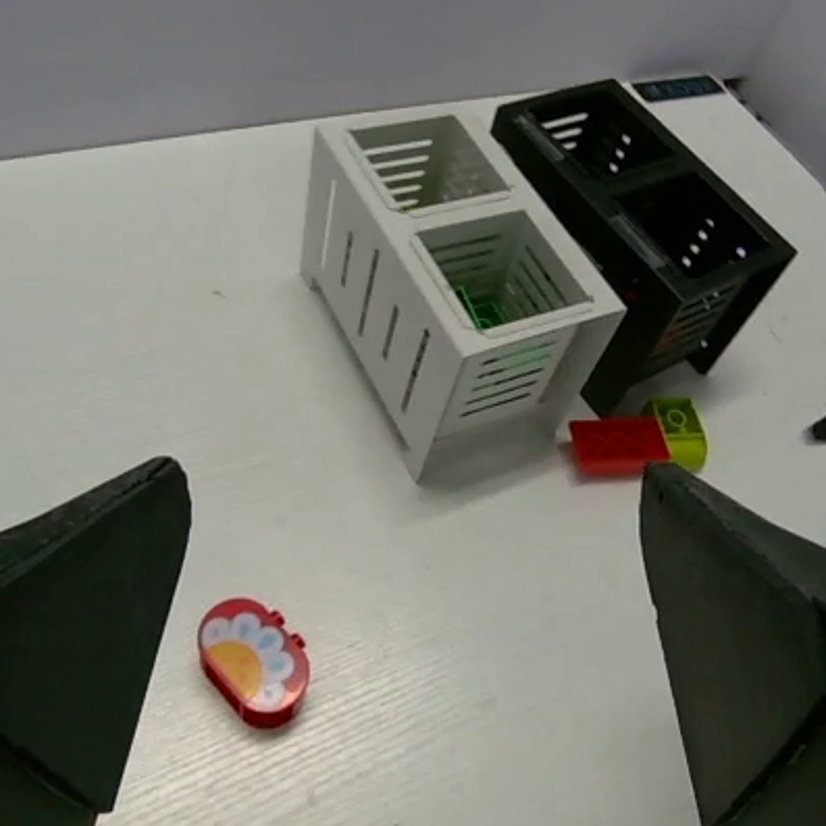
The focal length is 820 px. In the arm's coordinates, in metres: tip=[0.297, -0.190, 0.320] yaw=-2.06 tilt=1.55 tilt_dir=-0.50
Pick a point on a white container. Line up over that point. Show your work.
White container: at (429, 238)
Spot straight below the gripper: (292, 811)
Offset right in the image ~ 0.036 m
Offset up in the image ~ 0.271 m
Image right, in the arm's axes = (cos(yaw), sin(yaw)) = (cos(-2.06), sin(-2.06)) = (-0.470, -0.883)
Image up, in the arm's axes = (-sin(yaw), cos(yaw)) = (0.883, -0.470)
Move = offset right * image right + offset up * image up = 0.036 * (-0.470, -0.883) + 0.271 * (0.883, -0.470) = (0.222, -0.159) m
New position = tip + move = (0.297, -0.190) + (0.222, -0.159) = (0.519, -0.349) m
Distance to move = sqrt(0.222**2 + (-0.159)**2) = 0.273 m
Lined up before moving (within 0.02 m)? 0.273 >= 0.02, so no
